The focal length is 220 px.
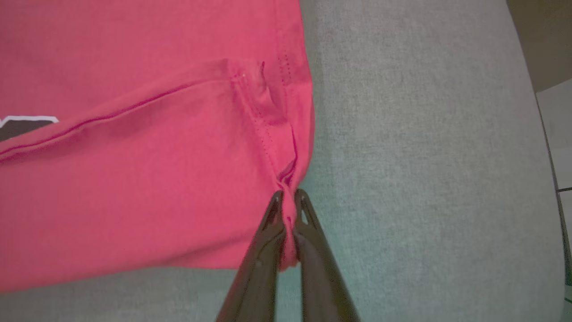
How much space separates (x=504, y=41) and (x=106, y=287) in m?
0.35

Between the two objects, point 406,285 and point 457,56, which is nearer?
point 406,285

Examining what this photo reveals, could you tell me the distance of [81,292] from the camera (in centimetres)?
11.7

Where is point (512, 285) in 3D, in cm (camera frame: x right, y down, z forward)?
(16.7, 7.9, 15.4)

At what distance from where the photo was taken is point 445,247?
0.481ft

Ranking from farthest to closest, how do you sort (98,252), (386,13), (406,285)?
(386,13)
(406,285)
(98,252)

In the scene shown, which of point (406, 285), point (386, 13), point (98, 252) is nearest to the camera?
point (98, 252)

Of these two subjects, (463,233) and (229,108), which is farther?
(463,233)

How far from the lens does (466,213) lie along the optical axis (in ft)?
0.50

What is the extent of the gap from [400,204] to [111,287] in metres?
0.18

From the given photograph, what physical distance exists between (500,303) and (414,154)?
4.98 inches

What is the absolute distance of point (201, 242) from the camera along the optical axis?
0.12 m

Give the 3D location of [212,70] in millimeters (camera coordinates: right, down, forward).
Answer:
(-43, -62, 125)

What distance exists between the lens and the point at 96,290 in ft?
0.39

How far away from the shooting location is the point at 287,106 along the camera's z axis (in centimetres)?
12.0

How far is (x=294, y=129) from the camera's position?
116 mm

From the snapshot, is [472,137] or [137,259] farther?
[472,137]

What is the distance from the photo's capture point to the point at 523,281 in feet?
0.51

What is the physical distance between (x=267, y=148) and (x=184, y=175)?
1.92 inches

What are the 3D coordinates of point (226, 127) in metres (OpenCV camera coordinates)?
(-0.034, -0.029, 0.124)

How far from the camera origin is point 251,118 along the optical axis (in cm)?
12.4

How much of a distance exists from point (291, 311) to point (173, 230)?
0.08m

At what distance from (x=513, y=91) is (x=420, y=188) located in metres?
0.13
